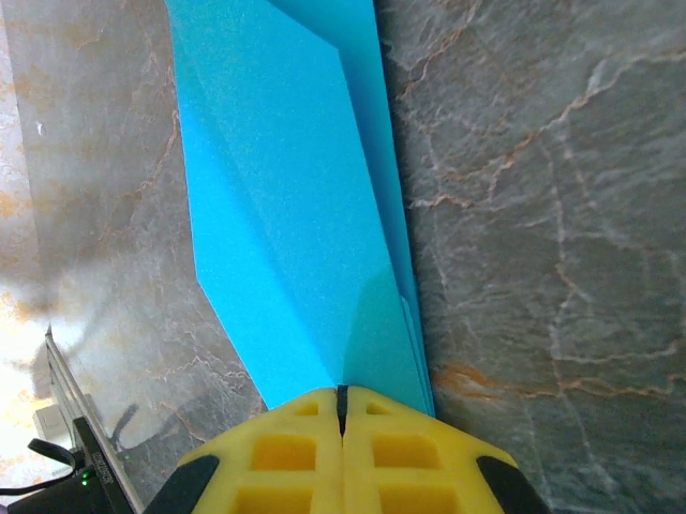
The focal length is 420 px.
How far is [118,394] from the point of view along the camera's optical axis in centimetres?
28.4

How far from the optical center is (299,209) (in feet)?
0.296

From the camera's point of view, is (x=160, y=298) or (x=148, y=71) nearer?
(x=148, y=71)

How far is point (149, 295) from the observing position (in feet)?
0.651

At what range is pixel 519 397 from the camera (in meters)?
0.066

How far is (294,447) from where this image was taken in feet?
0.238

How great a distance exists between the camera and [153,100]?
0.524 ft

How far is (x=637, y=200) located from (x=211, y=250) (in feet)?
0.362

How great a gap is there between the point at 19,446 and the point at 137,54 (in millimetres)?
655

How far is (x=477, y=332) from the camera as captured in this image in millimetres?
70

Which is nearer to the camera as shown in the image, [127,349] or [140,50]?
[140,50]

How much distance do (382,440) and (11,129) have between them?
0.613m

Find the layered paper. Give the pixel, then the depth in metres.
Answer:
(288, 215), 0.094 metres

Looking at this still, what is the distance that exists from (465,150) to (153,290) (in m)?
0.170

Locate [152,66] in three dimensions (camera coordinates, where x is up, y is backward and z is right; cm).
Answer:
(7.0, -15.6, -7.3)

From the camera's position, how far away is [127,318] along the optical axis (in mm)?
237

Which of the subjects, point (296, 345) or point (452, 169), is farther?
point (296, 345)

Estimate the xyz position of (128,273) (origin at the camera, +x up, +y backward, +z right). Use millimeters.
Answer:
(-11, -222, -117)
